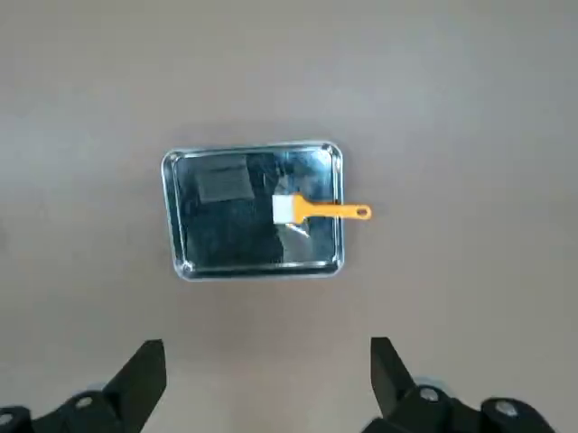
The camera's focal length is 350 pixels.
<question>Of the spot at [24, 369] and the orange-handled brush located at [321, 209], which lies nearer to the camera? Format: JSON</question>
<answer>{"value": "orange-handled brush located at [321, 209]"}</answer>
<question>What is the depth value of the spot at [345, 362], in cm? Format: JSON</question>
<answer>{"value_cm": 59.4}</answer>
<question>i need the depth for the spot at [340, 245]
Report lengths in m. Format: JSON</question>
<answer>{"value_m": 0.541}</answer>
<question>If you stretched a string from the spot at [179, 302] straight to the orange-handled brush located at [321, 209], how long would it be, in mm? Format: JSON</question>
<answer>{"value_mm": 285}</answer>
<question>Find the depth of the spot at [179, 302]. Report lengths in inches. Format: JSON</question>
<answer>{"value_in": 23.0}</answer>
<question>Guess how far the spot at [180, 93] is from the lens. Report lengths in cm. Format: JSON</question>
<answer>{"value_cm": 51.2}</answer>
